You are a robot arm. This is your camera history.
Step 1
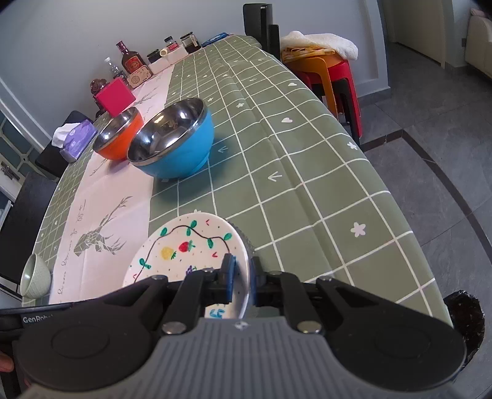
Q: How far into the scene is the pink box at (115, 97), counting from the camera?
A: 696 mm
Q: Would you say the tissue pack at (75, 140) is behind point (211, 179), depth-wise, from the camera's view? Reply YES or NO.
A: YES
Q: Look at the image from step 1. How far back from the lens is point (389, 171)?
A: 988 mm
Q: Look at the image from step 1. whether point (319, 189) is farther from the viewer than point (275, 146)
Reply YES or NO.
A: NO
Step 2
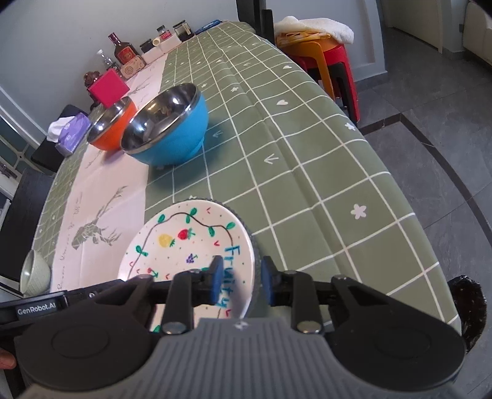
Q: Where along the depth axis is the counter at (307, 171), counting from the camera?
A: 214 mm
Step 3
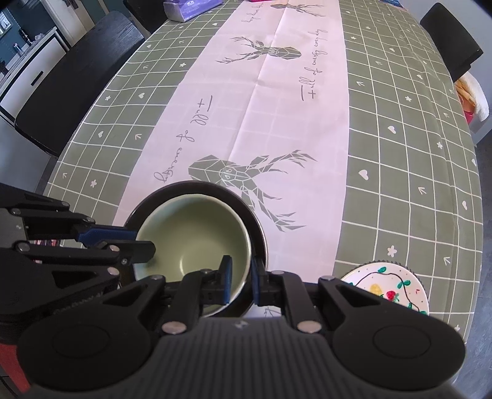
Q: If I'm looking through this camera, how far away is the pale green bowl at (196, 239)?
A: 174 mm
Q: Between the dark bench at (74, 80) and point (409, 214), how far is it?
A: 702 mm
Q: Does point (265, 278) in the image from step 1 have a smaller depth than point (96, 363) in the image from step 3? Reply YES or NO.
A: NO
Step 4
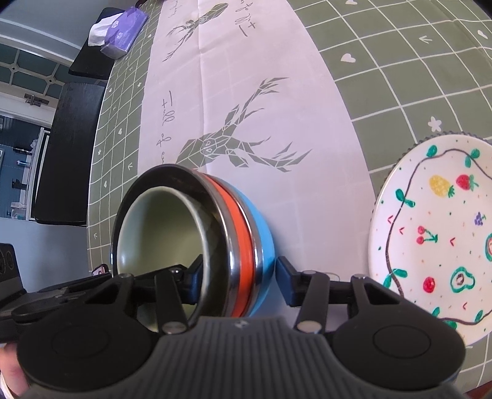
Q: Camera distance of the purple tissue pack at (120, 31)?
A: 438 mm
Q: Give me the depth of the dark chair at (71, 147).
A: 466 mm
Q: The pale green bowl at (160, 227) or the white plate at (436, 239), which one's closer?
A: the white plate
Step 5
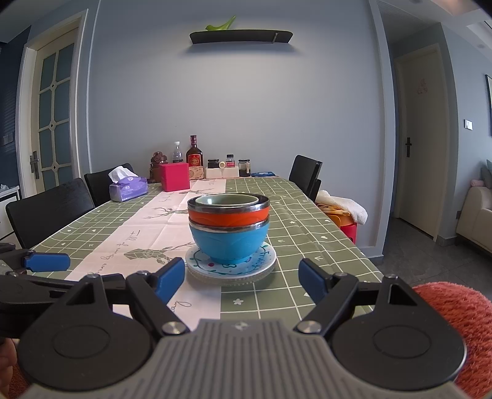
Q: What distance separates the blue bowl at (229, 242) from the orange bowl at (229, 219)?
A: 35 mm
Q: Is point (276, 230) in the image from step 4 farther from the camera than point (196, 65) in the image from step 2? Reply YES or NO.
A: NO
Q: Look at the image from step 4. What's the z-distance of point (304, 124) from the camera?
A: 195 mm
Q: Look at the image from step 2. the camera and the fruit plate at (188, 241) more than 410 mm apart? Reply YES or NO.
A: NO
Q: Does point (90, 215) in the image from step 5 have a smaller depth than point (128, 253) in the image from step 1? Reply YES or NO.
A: NO
